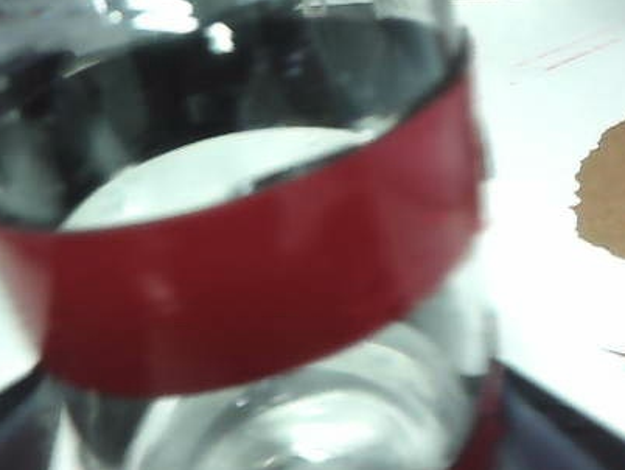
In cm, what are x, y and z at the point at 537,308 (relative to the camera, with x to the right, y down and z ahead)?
(5.6, 1.8, 18.6)

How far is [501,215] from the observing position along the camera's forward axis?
0.724 feet

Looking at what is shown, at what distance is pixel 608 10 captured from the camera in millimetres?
344

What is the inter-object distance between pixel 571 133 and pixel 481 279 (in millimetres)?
87

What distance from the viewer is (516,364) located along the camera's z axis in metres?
0.172

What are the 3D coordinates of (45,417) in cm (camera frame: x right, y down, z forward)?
(-3.7, 2.6, 9.8)

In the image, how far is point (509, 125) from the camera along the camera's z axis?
0.267 metres

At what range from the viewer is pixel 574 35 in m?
0.326

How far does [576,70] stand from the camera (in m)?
0.295

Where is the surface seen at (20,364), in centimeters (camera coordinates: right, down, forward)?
(-8.3, 3.7, 19.9)

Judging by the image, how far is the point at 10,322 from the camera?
215mm

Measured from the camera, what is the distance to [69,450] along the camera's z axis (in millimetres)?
167

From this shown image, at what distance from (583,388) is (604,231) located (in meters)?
0.061

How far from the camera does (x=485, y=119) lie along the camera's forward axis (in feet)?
0.900
